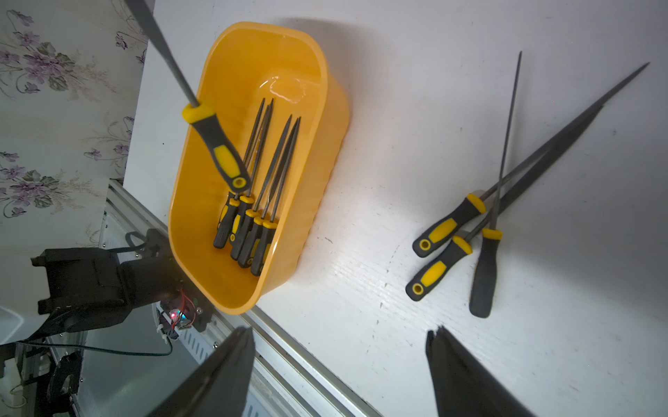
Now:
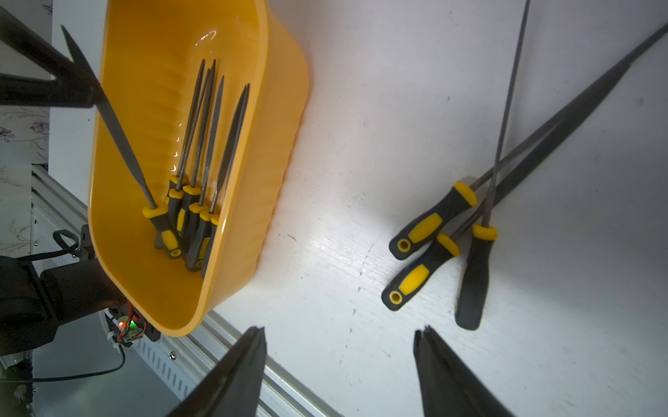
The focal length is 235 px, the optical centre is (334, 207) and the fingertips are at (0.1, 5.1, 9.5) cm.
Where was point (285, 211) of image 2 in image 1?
[324, 218]
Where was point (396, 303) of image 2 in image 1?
[418, 293]
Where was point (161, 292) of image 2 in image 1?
[220, 280]
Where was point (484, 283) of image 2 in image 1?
[492, 278]
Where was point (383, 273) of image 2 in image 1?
[406, 270]
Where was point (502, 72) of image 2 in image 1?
[503, 109]
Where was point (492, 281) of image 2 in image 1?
[499, 277]
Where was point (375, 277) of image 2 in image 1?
[400, 274]
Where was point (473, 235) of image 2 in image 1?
[483, 236]
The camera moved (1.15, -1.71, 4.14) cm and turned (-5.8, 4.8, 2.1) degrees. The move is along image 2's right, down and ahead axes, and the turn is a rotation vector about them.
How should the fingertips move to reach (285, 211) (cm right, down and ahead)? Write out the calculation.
Same point in image 1: (324, 218)
Lens distortion: small
With the camera's turn undone = (324, 218) rotated by (5.8, -4.8, -2.1) degrees = (304, 195)
Parallax in x = 304 - 285 = 19 px
Pixels from centre = 304 - 334 = -30 px
Depth = (focal length * move right - pixels from centre * move ahead) / parallax = (235 * 1.15 - (-30) * 4.14) / 19 = (270.25 - (-124.2)) / 19 = 394.45 / 19 = 20.8 cm
Right of the camera = (x - centre x) * depth / focal length = (285 - 334) * 20.8 / 235 = -4.3 cm
Down from the camera = (y - centre y) * depth / focal length = (211 - 207) * 20.8 / 235 = 0.4 cm
From the fingertips = (right, down, depth) - fingertips = (-4.3, 0.4, 20.8) - (0.1, 5.1, 9.5) = (-4.4, -4.7, 11.3) cm
Between the fingers? no
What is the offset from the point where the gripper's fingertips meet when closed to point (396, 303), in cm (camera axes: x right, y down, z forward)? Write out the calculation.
Same point in image 1: (418, 293)
Lens distortion: small
With the camera's turn undone = (418, 293) rotated by (5.8, -4.8, -2.1) degrees = (397, 263)
Parallax in y = 263 - 303 = -40 px
Pixels from centre = 263 - 207 = 56 px
Depth = (focal length * move down - pixels from centre * move ahead) / parallax = (235 * (-1.71) - 56 * 4.14) / (-40) = (-401.85 - 231.84) / (-40) = -633.69 / (-40) = 15.8 cm
Right of the camera ≈ 4.2 cm
Down from the camera ≈ 6.0 cm
From the fingertips = (right, down, depth) - fingertips = (4.2, 6.0, 15.8) - (0.1, 5.1, 9.5) = (4.1, 0.9, 6.3) cm
Between the fingers? no
